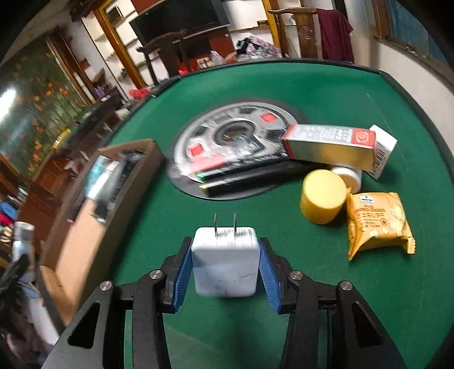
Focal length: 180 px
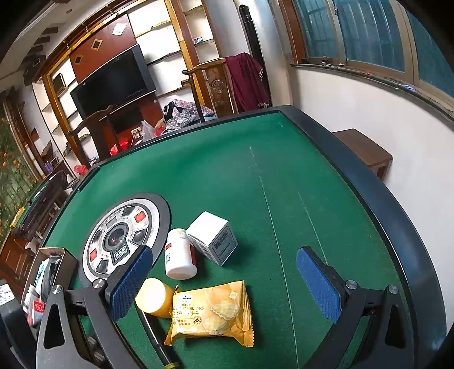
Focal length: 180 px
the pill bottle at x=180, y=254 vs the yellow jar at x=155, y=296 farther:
the pill bottle
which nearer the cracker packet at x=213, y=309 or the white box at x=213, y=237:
the cracker packet
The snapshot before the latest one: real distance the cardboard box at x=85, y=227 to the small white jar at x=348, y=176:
39.6 cm
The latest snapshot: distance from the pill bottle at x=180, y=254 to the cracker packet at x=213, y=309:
7.0 cm
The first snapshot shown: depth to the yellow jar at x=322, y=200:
12.8 cm
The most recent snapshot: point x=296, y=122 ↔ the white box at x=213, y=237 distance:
38.7 cm
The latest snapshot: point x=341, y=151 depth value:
27.3 cm
